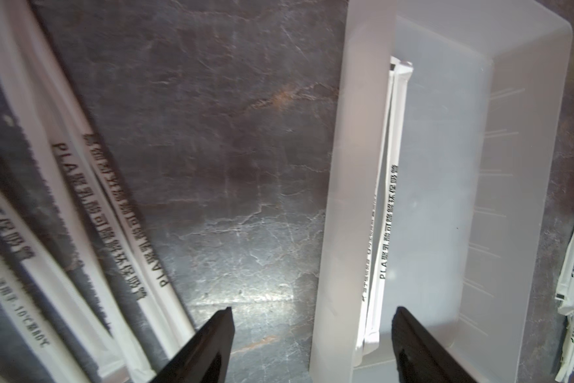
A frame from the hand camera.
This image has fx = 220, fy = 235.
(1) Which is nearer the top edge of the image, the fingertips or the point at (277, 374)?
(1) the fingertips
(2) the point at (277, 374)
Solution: (1) the fingertips
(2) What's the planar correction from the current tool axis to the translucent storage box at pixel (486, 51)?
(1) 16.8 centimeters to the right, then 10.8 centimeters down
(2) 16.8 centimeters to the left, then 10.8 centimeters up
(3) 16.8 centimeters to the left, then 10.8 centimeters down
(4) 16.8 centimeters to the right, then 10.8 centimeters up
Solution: (4) 16.8 centimeters to the right, then 10.8 centimeters up
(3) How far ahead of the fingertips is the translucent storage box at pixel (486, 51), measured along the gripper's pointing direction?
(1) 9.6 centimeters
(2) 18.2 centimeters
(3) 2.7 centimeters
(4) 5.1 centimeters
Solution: (2) 18.2 centimeters
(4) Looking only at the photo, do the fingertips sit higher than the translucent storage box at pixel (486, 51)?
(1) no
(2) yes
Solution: (1) no
